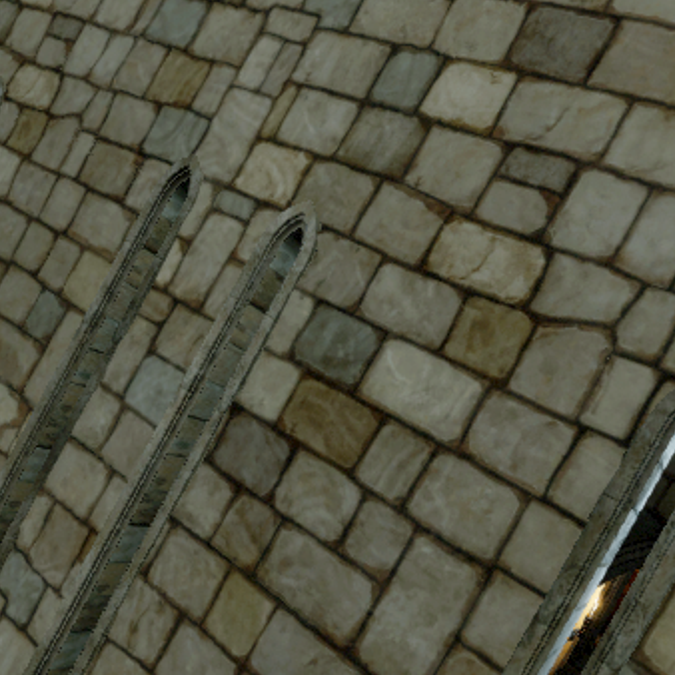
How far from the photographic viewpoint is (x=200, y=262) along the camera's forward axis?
153 inches

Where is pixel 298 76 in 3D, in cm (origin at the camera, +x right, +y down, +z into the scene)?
(-20, -147, 397)

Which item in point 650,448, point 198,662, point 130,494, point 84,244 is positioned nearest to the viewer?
point 650,448

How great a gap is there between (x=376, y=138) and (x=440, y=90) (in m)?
0.40

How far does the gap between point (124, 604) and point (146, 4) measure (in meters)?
3.95

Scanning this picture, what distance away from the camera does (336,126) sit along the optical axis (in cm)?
372

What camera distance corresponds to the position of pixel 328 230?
3538mm

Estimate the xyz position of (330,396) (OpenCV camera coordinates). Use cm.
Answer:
(-3, 31, 321)

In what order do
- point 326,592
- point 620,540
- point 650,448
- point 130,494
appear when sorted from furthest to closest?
point 130,494 → point 326,592 → point 620,540 → point 650,448

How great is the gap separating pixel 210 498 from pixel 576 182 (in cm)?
237

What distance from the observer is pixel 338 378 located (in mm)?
3222

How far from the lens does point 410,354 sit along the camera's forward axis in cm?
307

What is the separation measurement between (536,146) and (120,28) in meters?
3.26

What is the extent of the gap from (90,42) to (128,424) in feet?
9.55

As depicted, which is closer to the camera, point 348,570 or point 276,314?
point 348,570

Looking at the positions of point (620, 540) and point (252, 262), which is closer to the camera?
point (620, 540)

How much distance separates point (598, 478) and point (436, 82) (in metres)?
2.19

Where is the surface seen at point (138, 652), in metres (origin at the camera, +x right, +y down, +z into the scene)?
(-1.04, 1.67, 3.25)

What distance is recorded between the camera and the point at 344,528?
293cm

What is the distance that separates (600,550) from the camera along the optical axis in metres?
2.42

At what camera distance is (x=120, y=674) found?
3257 millimetres

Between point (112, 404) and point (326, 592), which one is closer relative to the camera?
point (326, 592)

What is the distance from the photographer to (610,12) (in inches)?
124
